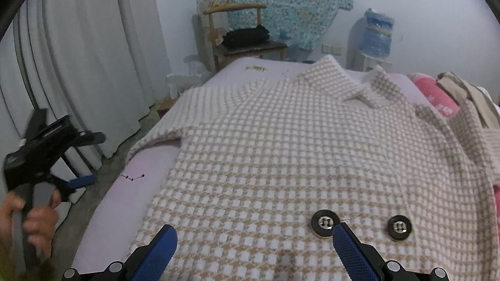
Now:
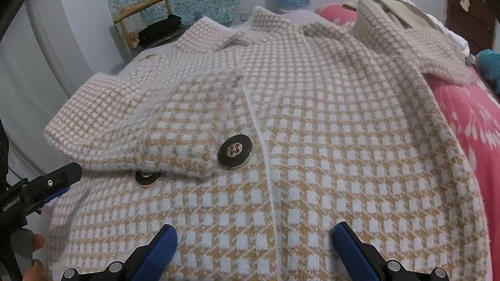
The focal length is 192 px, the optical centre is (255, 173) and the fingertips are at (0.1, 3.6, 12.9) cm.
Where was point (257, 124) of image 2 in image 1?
[407, 207]
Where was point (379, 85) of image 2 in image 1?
[467, 191]
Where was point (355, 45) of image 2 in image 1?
[457, 147]
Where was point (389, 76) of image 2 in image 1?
[474, 185]
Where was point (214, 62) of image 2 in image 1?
[354, 119]
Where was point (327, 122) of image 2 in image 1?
[438, 214]
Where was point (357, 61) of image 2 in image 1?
[456, 163]
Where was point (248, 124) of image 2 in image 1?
[404, 206]
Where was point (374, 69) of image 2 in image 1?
[466, 175]
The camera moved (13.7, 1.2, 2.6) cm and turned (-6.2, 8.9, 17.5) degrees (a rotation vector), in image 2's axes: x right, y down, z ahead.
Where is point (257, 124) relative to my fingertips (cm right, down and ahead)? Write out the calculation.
In image 1: (407, 207)
Lens distortion: too large to triangulate
Estimated depth ≈ 15.1 cm
Right of the camera ≈ 0.2 cm
Down from the camera ≈ -4.0 cm
From the fingertips = (right, down, depth) − fingertips = (0.2, -4.0, 15.1) − (0.1, 3.6, 12.9) = (0.1, -7.6, 2.2) cm
Between the fingers? no
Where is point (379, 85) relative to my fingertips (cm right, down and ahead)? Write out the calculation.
In image 1: (467, 191)
Lens distortion: too large to triangulate
Estimated depth ≈ 15.3 cm
Right of the camera ≈ 13.0 cm
Down from the camera ≈ -9.2 cm
From the fingertips = (right, down, depth) − fingertips = (13.0, -9.2, 15.3) − (0.1, 3.6, 12.9) = (12.9, -12.8, 2.4) cm
Between the fingers? no
